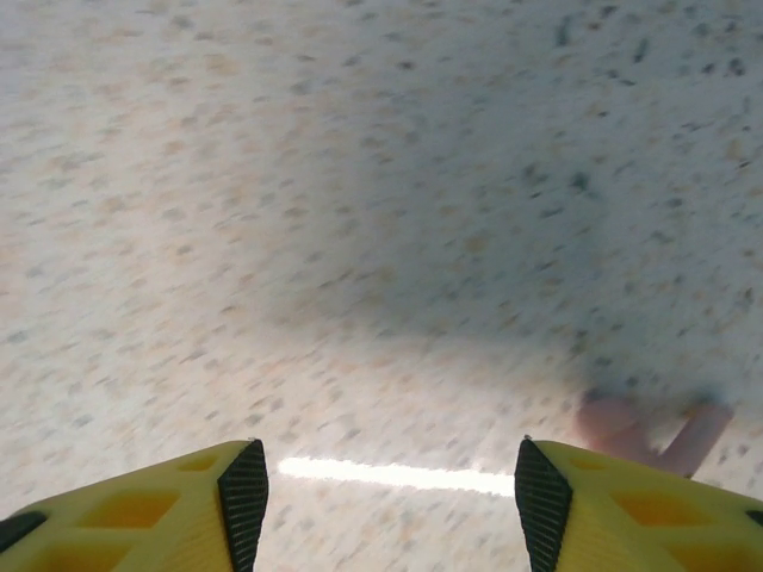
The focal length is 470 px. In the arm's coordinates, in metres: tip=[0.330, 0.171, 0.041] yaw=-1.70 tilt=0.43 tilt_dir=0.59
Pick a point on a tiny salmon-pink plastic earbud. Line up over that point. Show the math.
Tiny salmon-pink plastic earbud: at (612, 422)
Going straight down, the gripper lands at: (424, 405)
Gap right in the picture ~ 0.045 m
Gap up in the picture ~ 0.001 m
Picture right, in the arm's axes = (cos(yaw), sin(yaw)) = (cos(-1.70), sin(-1.70)) = (-0.129, -0.992)
Picture up, in the arm's axes = (-sin(yaw), cos(yaw)) = (0.992, -0.129)
Move = gap right * picture right + gap up * picture up = 0.045 * (-0.129, -0.992) + 0.001 * (0.992, -0.129) = (-0.005, -0.045) m
Goal = tip + move = (0.330, 0.171) + (-0.005, -0.045) = (0.325, 0.126) m
Distance to move = sqrt((-0.005)**2 + (-0.045)**2) = 0.045 m
Lined up before the move (within 0.02 m)? 0.045 >= 0.02, so no
